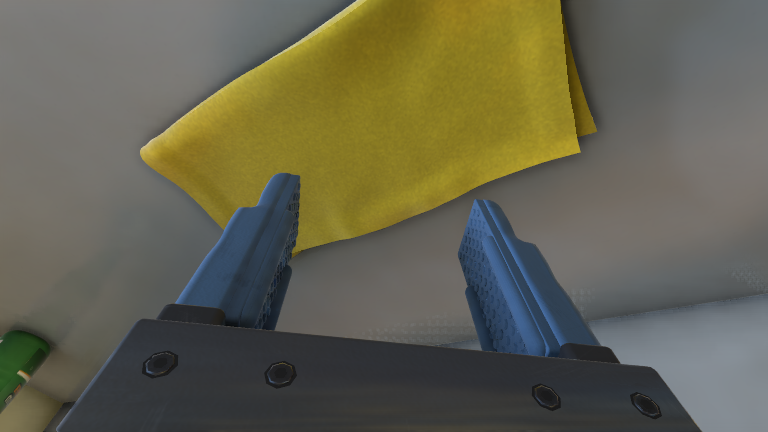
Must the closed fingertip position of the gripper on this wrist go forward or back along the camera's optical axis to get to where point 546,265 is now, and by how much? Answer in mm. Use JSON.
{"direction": "back", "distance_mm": 39}

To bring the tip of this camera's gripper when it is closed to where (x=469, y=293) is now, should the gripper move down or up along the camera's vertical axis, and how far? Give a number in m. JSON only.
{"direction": "down", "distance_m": 0.027}

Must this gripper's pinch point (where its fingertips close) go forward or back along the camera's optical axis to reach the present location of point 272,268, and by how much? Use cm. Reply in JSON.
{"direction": "back", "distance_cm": 5.7}

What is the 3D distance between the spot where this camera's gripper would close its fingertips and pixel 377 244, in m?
0.13

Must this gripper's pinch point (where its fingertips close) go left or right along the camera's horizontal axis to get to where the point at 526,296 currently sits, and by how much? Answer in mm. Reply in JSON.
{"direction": "right", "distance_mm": 38}

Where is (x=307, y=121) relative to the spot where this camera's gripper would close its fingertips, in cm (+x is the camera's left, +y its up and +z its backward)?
(4.4, 5.4, -6.0)

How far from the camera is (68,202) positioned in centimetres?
28.9

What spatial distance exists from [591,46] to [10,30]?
0.31 meters

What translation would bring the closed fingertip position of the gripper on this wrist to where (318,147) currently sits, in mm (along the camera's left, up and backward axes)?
(39, 41, -71)

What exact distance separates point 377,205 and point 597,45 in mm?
147

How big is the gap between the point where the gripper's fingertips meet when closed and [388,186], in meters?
0.09

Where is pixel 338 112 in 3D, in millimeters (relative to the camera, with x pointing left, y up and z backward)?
(25, 57, -208)

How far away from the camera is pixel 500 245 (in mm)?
121

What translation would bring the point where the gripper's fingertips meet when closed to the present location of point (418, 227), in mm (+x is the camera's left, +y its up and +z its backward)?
(-25, -8, -116)

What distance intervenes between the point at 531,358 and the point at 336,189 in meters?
0.19

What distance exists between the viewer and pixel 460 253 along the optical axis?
0.16 m

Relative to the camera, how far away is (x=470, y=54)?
0.18 m

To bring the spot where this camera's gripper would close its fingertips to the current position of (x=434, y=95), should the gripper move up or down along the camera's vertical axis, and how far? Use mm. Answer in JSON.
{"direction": "up", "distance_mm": 64}

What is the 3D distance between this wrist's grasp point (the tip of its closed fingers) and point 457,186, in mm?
89

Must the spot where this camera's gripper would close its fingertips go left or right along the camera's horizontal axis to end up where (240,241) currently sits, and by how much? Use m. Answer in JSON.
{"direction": "left", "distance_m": 0.039}
